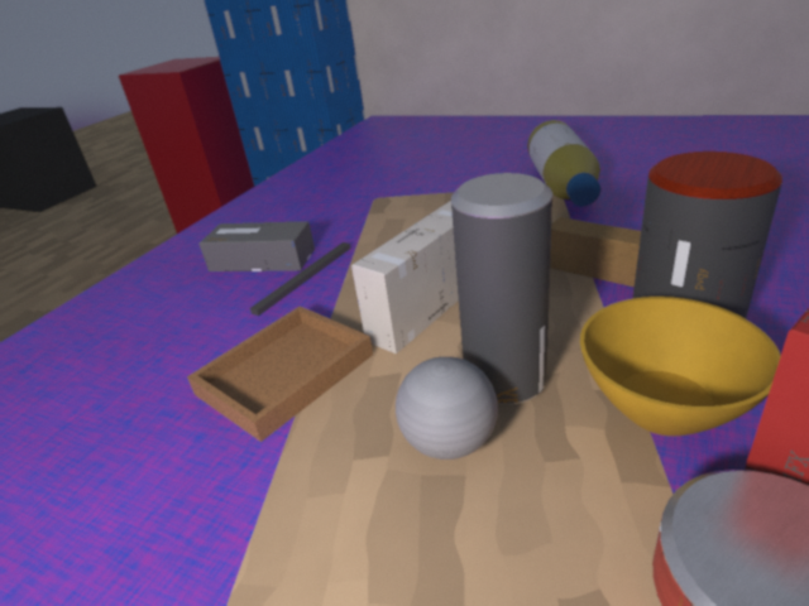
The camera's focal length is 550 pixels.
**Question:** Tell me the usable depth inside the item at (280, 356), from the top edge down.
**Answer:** About 1.2 centimetres

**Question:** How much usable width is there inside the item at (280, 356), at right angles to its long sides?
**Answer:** About 6.8 centimetres

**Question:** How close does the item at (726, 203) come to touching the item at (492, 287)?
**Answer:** About 8.7 centimetres

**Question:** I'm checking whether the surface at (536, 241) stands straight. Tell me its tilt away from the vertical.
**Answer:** About 0 degrees

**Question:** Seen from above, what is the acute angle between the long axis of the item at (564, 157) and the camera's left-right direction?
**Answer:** About 89 degrees

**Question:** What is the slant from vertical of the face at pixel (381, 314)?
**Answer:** About 0 degrees

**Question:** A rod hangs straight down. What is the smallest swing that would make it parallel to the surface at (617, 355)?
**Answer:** About 34 degrees

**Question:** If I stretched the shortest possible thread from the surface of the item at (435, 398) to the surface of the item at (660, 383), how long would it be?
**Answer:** About 5.3 centimetres

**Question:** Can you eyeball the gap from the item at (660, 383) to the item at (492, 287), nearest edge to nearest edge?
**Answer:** About 1.9 centimetres

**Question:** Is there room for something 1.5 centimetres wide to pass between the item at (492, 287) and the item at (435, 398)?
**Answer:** No

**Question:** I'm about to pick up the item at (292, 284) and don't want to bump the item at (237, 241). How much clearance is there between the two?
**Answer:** About 0.9 centimetres

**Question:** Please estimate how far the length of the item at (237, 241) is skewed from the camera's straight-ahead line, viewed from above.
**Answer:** About 75 degrees

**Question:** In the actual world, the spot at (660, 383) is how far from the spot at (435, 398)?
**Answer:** About 14.8 centimetres

